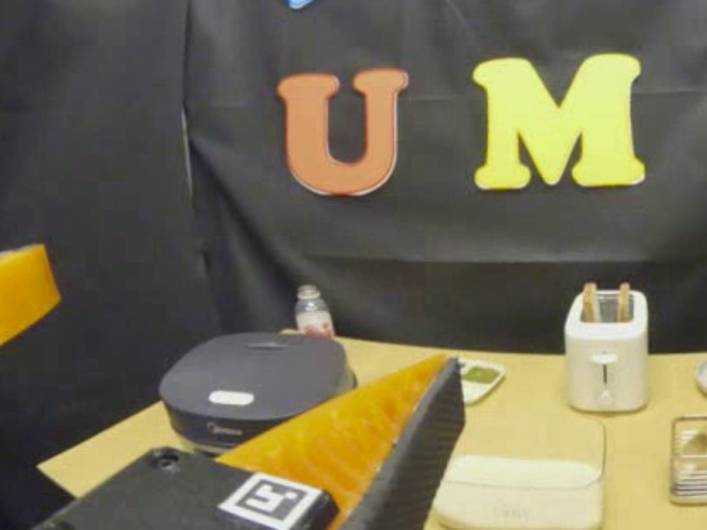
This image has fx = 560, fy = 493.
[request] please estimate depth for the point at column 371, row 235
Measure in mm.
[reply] 1220
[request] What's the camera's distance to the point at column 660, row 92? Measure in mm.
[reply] 922
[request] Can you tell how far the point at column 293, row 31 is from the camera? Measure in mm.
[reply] 1165
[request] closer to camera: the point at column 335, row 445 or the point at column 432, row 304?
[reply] point at column 335, row 445
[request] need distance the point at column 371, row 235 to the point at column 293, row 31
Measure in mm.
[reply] 554
